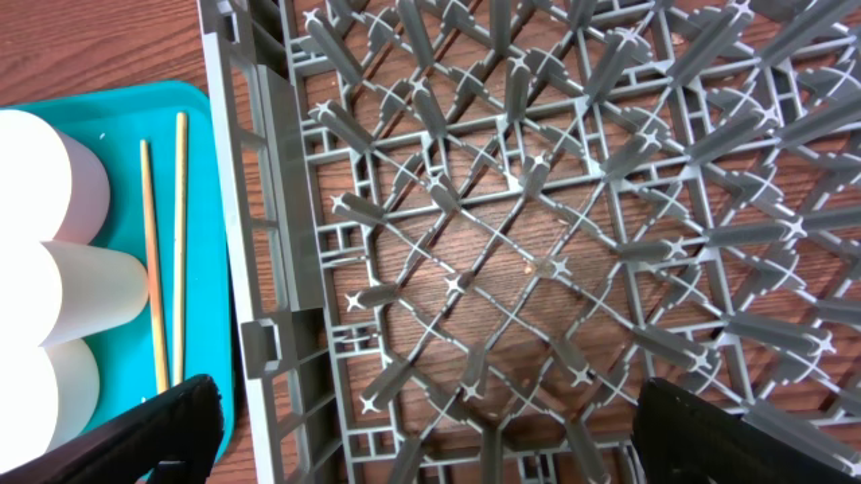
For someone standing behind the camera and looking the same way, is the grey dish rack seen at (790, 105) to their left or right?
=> Right.
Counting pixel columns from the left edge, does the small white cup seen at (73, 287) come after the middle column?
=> No.
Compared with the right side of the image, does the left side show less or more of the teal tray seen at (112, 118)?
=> More.
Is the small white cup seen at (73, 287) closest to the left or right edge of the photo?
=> Left.
